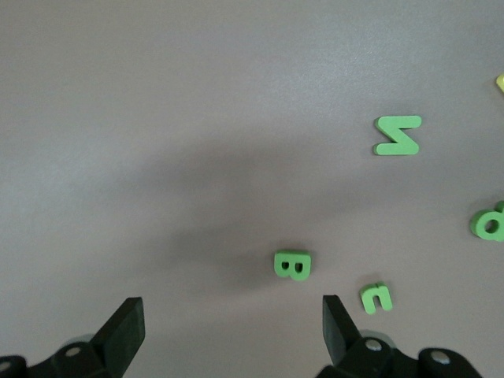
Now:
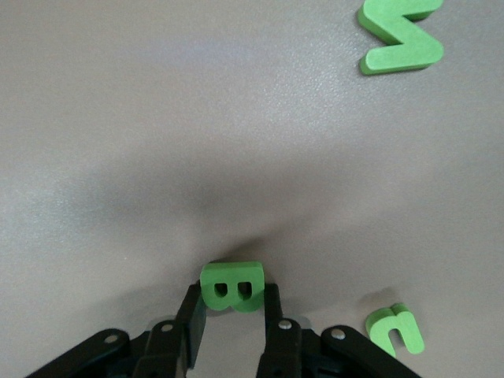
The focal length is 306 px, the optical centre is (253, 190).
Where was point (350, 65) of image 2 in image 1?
[367, 148]
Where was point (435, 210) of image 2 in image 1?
[407, 231]
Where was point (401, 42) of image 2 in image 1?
[396, 142]
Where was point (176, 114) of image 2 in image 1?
[266, 165]
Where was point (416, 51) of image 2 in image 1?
[404, 147]
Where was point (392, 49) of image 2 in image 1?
[391, 145]
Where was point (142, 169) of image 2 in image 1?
[242, 193]
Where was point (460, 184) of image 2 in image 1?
[422, 218]
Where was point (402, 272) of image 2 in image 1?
[384, 264]
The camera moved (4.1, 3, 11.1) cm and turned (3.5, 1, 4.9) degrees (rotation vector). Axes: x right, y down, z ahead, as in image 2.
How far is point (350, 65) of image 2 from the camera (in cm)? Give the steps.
Same point in image 1: (367, 148)
Lens distortion: small
Corrected for the turn = (367, 148) rotated by (-3.5, -1, -4.9) degrees = (357, 158)
Disparity in y = 158 - 65 = 93 px
Pixels from centre = 158 - 190 = -32 px
Depth = (focal length * move down - pixels from centre * move ahead) / disparity = (306 * 3 - (-32) * 11.1) / 93 = (918 - (-355.2)) / 93 = 1273.2 / 93 = 13.7 cm
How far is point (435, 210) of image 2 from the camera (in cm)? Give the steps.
Same point in image 1: (407, 231)
Lens distortion: small
Corrected for the turn = (407, 231) rotated by (-3.5, -1, -4.9) degrees = (405, 237)
Disparity in x = 405 - 435 = -30 px
Pixels from centre = 405 - 253 = 152 px
Depth = (focal length * move right - pixels from centre * move ahead) / disparity = (306 * 4.1 - 152 * 11.1) / (-30) = (1254.6 - 1687.2) / (-30) = -432.6 / (-30) = 14.4 cm
